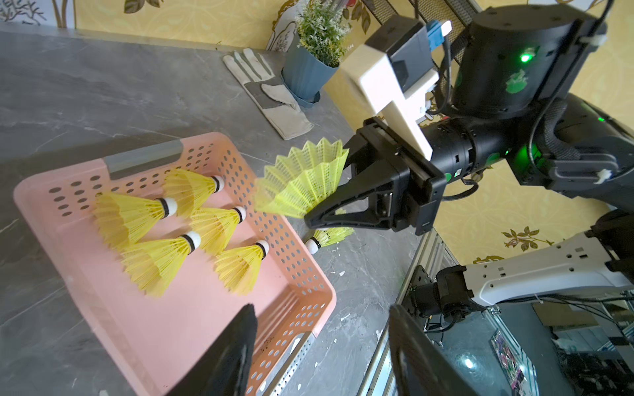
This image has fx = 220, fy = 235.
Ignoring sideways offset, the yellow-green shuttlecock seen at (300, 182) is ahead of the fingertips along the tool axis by 7.5 centimetres.
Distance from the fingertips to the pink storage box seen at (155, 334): 26.6 centimetres.
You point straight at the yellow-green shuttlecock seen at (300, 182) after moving 1.2 centimetres left and 2.5 centimetres up.
